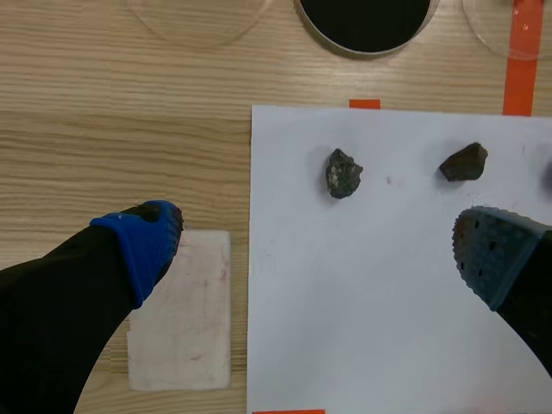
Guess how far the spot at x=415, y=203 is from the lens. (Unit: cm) The depth is 22 centimetres.
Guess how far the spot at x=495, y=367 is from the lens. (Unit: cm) The depth is 24 centimetres.
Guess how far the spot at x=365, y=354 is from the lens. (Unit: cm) The depth is 23 centimetres.
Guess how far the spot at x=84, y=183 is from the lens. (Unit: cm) The depth is 20 centimetres.
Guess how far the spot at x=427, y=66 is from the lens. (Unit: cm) The depth is 21 centimetres.
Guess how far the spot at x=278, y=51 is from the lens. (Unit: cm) The depth is 21 centimetres.
